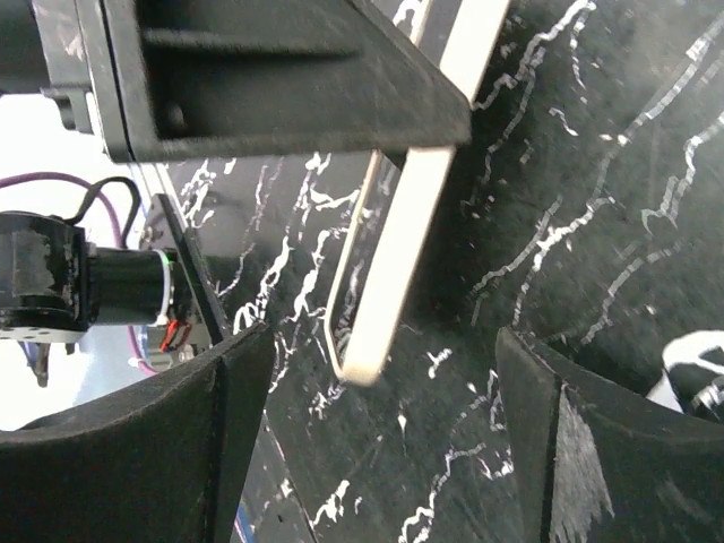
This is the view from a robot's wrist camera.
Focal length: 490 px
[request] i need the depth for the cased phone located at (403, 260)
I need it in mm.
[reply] 137 mm
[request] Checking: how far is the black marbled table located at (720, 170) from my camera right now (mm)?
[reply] 123 mm
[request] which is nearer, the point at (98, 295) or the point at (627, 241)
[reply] The point at (627, 241)
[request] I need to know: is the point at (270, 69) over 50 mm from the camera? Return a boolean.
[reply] True
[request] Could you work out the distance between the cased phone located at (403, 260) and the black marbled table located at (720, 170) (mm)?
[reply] 89 mm
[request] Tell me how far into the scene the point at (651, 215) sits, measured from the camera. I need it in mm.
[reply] 136 mm
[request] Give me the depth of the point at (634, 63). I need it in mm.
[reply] 142 mm
